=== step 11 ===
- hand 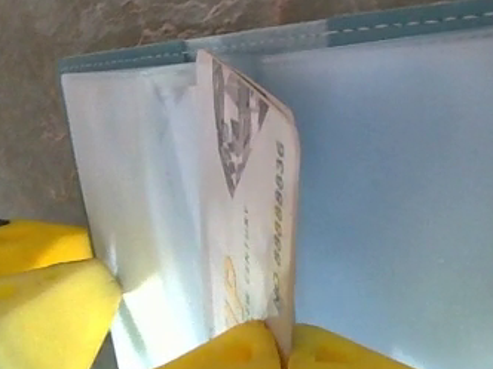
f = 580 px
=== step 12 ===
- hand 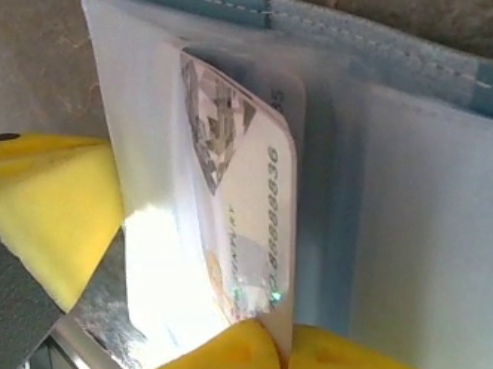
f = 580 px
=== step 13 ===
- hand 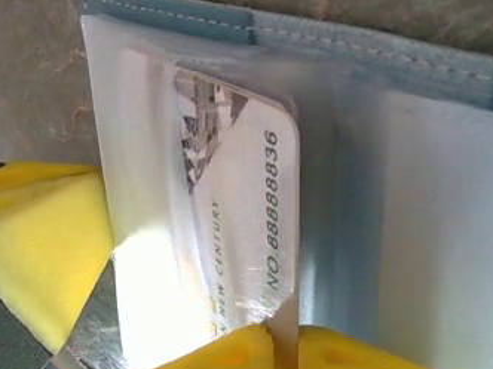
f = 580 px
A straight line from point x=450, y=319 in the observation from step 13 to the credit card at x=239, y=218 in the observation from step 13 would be 4 centimeters long.
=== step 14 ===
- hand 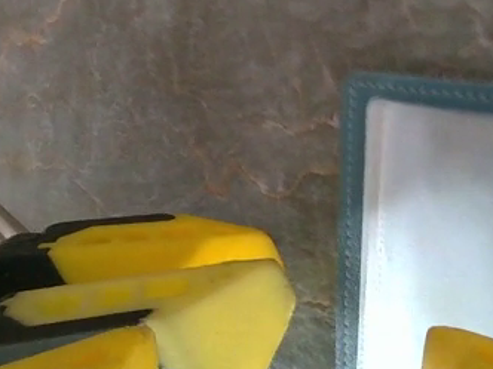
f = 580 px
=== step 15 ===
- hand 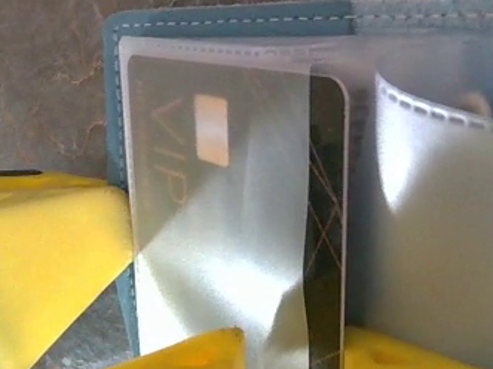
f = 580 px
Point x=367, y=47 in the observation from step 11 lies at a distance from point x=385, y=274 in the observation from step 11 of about 4 centimeters.
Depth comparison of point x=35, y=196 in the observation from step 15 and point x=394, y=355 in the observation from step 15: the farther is point x=35, y=196 in the observation from step 15.
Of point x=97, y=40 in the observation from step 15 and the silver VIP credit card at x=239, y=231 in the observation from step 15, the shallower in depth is the silver VIP credit card at x=239, y=231 in the observation from step 15.
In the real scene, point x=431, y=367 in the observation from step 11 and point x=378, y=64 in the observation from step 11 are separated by 5 centimeters, point to point.
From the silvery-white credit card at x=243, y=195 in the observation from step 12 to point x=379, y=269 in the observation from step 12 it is 3 centimeters.
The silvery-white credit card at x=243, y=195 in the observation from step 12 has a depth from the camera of 9 centimeters.
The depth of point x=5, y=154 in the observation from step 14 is 39 centimeters.
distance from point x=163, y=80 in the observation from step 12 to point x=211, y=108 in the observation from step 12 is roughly 2 centimeters
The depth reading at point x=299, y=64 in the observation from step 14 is 17 centimeters.
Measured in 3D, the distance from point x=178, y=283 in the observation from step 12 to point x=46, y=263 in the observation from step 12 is 3 centimeters.
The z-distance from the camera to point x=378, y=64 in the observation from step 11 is 9 centimeters.
